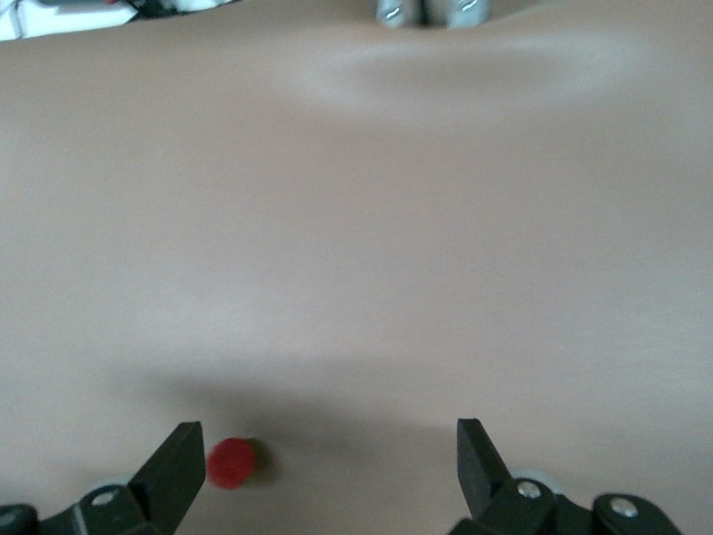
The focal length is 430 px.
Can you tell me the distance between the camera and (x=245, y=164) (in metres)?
0.35

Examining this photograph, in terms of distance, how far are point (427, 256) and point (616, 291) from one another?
0.381 ft

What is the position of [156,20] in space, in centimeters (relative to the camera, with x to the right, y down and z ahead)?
(-19.3, -23.7, 40.7)

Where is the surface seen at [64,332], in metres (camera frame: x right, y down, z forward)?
(-0.248, 0.053, 0.358)

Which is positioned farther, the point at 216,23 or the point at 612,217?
the point at 216,23

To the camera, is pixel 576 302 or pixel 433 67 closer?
pixel 576 302

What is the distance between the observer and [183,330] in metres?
0.33

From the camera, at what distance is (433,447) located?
26.4 centimetres

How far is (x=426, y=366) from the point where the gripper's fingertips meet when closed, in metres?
0.12

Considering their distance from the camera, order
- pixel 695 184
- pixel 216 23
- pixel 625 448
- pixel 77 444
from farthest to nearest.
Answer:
pixel 216 23 → pixel 77 444 → pixel 695 184 → pixel 625 448

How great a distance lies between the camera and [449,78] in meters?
0.32

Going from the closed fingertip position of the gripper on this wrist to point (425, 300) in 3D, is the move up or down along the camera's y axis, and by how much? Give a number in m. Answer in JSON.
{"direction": "up", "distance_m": 0.039}

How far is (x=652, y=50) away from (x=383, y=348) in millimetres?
266

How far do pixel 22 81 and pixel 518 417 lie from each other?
0.55m

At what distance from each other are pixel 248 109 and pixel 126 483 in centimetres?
30.9

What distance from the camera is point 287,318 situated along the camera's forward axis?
0.31 metres

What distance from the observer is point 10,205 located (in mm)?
406

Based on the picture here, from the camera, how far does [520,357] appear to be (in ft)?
0.86

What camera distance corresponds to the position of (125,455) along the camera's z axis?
0.32m

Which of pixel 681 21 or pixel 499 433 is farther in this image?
pixel 681 21

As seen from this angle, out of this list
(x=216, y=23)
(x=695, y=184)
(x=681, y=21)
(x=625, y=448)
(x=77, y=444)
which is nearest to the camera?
(x=625, y=448)

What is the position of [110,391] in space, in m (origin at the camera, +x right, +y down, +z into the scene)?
(-0.194, 0.096, 0.333)

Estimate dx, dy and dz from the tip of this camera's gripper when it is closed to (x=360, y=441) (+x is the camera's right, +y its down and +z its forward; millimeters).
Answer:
(12, 51, 112)

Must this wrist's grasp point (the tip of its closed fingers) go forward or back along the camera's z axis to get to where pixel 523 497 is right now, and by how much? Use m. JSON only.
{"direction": "back", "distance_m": 0.064}

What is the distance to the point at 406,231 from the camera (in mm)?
300

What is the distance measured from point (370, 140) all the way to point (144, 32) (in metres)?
0.26

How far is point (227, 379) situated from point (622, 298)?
26.5 centimetres
